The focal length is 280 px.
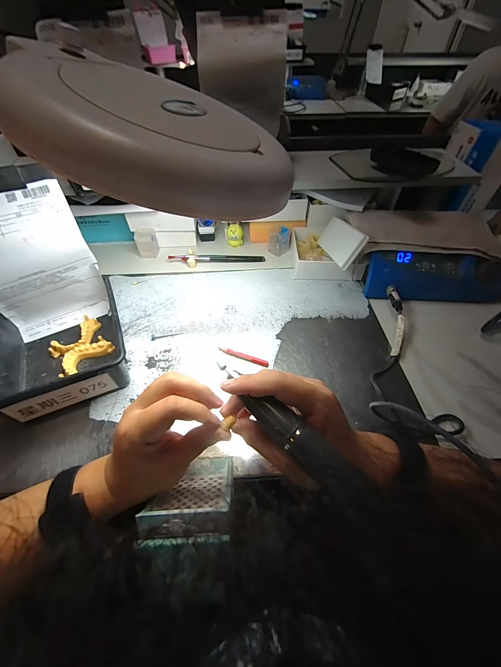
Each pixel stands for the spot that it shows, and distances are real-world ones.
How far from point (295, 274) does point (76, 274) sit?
14.17 inches

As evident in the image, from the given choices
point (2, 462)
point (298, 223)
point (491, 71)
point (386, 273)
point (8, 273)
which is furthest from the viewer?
point (491, 71)

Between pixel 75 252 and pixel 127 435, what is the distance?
0.292 metres

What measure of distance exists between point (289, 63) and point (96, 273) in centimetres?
186.7

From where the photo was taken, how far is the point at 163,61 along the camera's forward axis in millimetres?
1607

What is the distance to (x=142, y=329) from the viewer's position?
442 mm

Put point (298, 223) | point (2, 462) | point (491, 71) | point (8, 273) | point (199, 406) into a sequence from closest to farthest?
1. point (199, 406)
2. point (2, 462)
3. point (8, 273)
4. point (298, 223)
5. point (491, 71)

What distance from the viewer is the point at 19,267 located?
0.364 m

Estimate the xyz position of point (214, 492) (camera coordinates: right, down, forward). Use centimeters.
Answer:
(-3.5, 15.4, 26.6)

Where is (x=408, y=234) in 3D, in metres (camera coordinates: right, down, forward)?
(0.267, -0.168, 0.466)

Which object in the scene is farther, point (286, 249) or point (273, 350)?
point (286, 249)

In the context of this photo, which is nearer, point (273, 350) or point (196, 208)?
point (196, 208)

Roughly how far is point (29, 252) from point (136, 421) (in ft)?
0.986

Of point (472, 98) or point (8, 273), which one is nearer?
point (8, 273)

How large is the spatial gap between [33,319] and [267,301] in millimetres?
372

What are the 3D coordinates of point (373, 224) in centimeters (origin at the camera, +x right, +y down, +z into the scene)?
(21.8, -19.4, 48.8)

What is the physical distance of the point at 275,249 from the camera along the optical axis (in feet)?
1.880

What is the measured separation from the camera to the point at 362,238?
428mm

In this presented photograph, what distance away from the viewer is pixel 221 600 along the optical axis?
0.261 metres

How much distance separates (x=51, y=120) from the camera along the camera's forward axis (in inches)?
6.29

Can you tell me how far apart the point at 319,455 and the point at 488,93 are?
64.71 inches

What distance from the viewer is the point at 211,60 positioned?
46.5 cm

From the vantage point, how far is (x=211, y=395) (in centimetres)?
24.7
